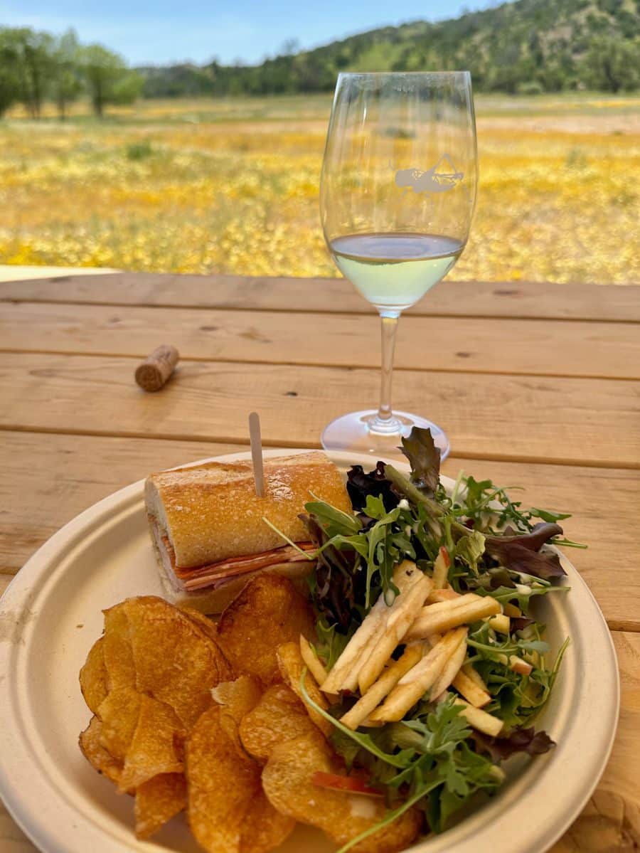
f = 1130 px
Camera distance of the spot at (114, 365), in cm? Digits only.
75.6

In this image, which is closer: the potato chip at (174, 658) or the wine glass base at (375, 438)?
potato chip

please estimate depth for the sandwich at (235, 524)
In cm, please. Digits only.
51.6

Depth of the spot at (282, 476) from the viewer, in cm? Digits only.
53.9

Find the depth of the wine glass at (395, 214). In cm, please. Digits only.
56.3

Which would the camera see as farther away: the wooden toothpick at (257, 453) or the spot at (157, 674)?
wooden toothpick at (257, 453)

Please compute the straight-line distance between the wine glass at (395, 214) and the spot at (157, 674). In cm, please. Digits only.
25.7

How far away does the spot at (378, 626) sit from the point where this was shot, in cm? Digits only.
45.0

